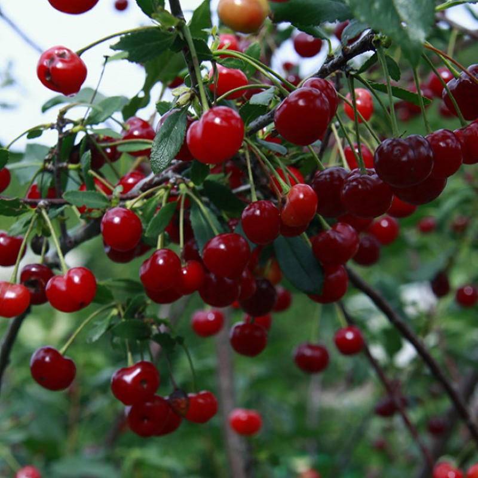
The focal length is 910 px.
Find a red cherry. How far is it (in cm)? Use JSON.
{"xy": [303, 116], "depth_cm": 29.8}
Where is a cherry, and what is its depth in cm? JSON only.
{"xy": [404, 161], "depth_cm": 30.2}
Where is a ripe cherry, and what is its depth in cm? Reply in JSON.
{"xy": [215, 135], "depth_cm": 28.7}
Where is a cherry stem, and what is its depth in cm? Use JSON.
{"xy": [389, 89], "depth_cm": 29.9}
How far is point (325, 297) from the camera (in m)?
0.38
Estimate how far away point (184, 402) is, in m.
0.39
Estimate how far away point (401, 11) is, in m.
0.26
